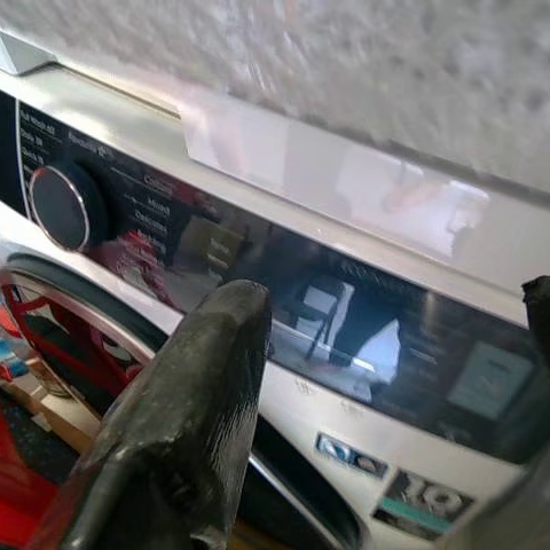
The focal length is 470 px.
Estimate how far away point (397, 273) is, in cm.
18.8
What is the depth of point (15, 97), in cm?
26.0
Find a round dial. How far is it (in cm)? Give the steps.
Location: (69, 209)
Edges: (54, 164), (82, 250)
Size in the image = √((82 - 54)² + (250 - 164)²) = 90 px
True size ≈ 5.0 cm
Distance from the camera = focal length × true size / size in the image = 470 × 5.0 / 90 = 26.1 cm
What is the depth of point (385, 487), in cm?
28.1
